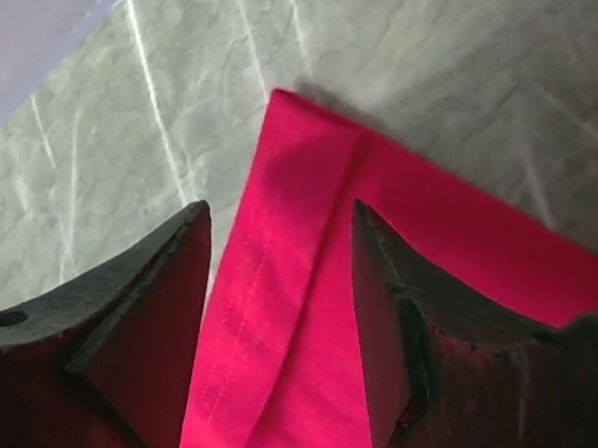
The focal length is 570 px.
1. whats the distance to the red cloth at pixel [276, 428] from the gripper fingers
(A) 0.18 m
(B) 0.02 m
(C) 0.09 m
(D) 0.04 m
C
